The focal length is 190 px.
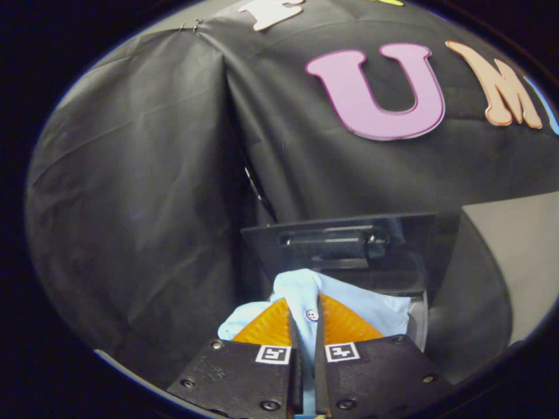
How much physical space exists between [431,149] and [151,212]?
21.78 inches

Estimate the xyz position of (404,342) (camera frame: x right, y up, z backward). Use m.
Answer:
(0.052, -0.068, -0.050)

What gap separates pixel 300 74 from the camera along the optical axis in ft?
1.018

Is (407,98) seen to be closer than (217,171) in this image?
Yes

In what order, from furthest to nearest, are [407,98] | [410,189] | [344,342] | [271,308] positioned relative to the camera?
[410,189]
[407,98]
[271,308]
[344,342]

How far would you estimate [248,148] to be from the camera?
0.452m

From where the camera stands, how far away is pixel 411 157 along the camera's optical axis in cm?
30.6

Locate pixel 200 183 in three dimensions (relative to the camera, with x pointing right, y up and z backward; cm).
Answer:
(-16.5, 6.2, -37.1)

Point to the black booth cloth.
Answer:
(135,203)

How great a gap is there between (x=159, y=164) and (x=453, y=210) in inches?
24.56

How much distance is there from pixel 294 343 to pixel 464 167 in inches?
17.70

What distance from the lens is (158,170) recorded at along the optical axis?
29.9 cm

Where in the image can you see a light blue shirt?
[371,305]

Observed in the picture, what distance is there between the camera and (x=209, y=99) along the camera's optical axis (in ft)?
1.174

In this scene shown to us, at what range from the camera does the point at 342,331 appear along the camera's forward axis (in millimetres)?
79

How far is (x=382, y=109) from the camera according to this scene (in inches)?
10.92

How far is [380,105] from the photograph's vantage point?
27.7cm

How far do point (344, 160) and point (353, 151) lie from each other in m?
0.031

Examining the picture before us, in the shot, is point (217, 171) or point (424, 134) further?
point (217, 171)
